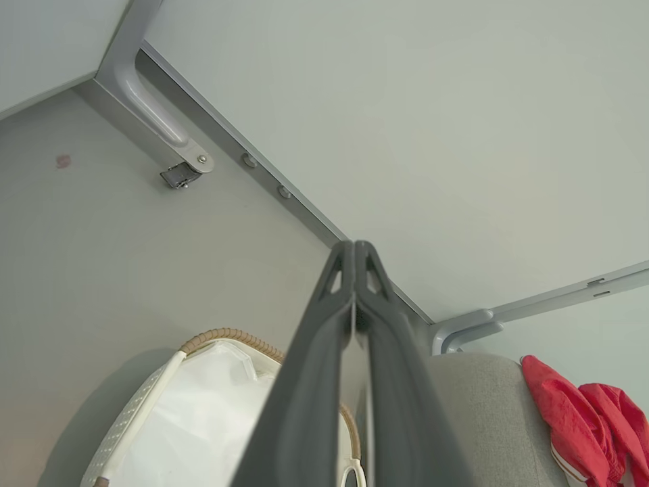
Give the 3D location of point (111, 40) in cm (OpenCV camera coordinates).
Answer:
(-28.6, -27.3, 43.3)

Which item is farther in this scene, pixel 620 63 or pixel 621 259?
pixel 621 259

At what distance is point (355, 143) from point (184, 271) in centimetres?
37.4

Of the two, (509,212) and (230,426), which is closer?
(230,426)

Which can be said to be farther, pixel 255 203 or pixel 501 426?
pixel 255 203

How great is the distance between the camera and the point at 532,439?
0.47m

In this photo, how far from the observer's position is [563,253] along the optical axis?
0.67m

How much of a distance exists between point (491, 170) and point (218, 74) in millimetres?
520

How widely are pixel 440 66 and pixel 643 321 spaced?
2.660ft

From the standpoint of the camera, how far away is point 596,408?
0.47 m

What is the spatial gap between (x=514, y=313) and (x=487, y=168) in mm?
452

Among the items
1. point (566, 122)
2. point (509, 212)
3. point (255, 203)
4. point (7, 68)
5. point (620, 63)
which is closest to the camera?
point (7, 68)

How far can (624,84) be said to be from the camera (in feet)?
1.41

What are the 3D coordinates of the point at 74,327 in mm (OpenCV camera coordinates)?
(-309, 104, 415)

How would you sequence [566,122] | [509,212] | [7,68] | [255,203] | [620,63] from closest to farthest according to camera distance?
[7,68], [620,63], [566,122], [509,212], [255,203]

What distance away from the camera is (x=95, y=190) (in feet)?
1.63

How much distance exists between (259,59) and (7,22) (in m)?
0.34

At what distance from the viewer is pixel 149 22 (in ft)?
1.40

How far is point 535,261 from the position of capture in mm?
696

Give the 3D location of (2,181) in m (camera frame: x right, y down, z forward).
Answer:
(-0.410, -0.079, 0.418)

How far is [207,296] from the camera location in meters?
0.56

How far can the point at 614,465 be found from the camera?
1.367 ft

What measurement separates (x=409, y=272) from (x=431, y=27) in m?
0.53
